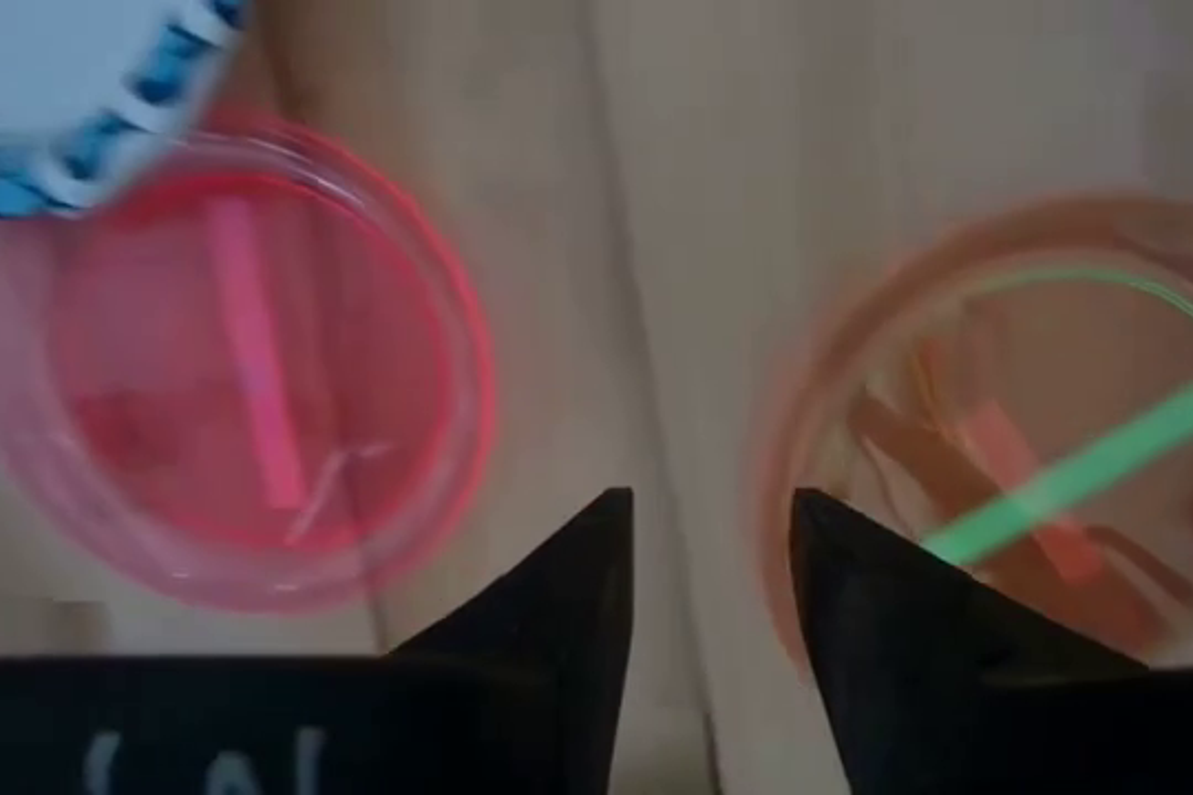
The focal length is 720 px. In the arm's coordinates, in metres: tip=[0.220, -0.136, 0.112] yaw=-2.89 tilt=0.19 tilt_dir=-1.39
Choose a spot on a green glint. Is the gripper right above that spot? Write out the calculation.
Green glint: pixel (1101, 458)
Going straight down, the gripper lands at: (693, 425)
Offset right in the image ≈ 0.111 m
Offset up in the image ≈ -0.009 m
Image right, in the arm's axes = (cos(yaw), sin(yaw)) = (cos(-2.89), sin(-2.89)) = (-0.969, -0.249)
Image up, in the arm's axes = (-sin(yaw), cos(yaw)) = (0.249, -0.969)
Move = offset right · image right + offset up · image up = 0.111 · (-0.969, -0.249) + (-0.009) · (0.249, -0.969) = (-0.110, -0.019) m
Goal = tip + move = (0.220, -0.136) + (-0.110, -0.019) = (0.110, -0.155) m
Distance to move = √((-0.110)² + (-0.019)²) = 0.112 m
Lined up (within 0.02 m)? 0.112 ≥ 0.02, so no
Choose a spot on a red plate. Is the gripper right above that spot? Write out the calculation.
Red plate: pixel (235, 363)
Going straight down, the gripper lands at: (693, 425)
Offset right in the image ≈ -0.143 m
Offset up in the image ≈ 0.014 m
Image right, in the arm's axes = (cos(yaw), sin(yaw)) = (cos(-2.89), sin(-2.89)) = (-0.969, -0.249)
Image up, in the arm's axes = (-sin(yaw), cos(yaw)) = (0.249, -0.969)
Move = offset right · image right + offset up · image up = -0.143 · (-0.969, -0.249) + 0.014 · (0.249, -0.969) = (0.142, 0.022) m
Goal = tip + move = (0.220, -0.136) + (0.142, 0.022) = (0.362, -0.114) m
Distance to move = √(0.142² + 0.022²) = 0.144 m
Lined up (within 0.02 m)? 0.144 ≥ 0.02, so no
